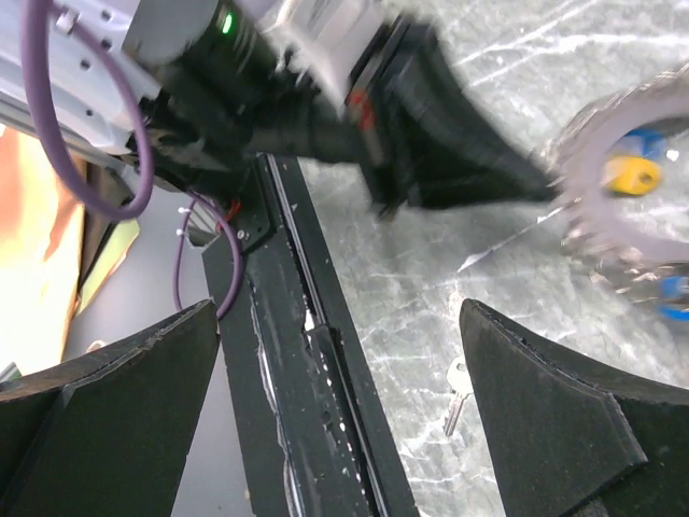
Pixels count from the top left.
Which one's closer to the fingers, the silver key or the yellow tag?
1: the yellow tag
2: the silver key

2

